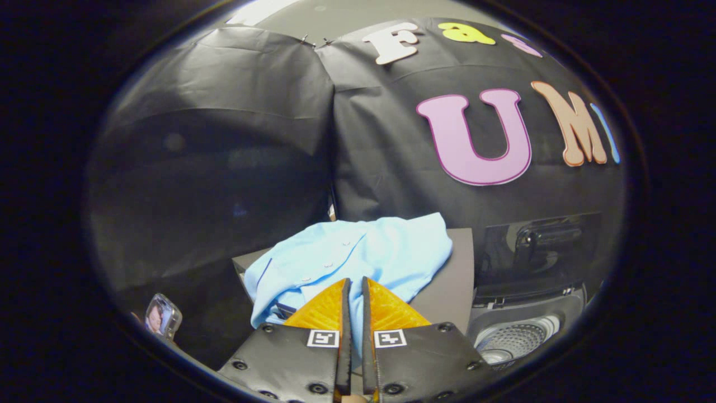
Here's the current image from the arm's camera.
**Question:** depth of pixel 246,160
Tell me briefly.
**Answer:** That's 12.8 inches.

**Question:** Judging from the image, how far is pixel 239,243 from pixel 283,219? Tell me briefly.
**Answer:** It's about 5.2 inches.

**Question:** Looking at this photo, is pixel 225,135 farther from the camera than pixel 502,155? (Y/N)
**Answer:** N.

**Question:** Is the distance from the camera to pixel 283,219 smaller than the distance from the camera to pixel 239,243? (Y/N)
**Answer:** N.

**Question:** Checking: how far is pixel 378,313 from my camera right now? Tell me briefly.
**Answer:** Roughly 3.5 inches from the viewpoint.

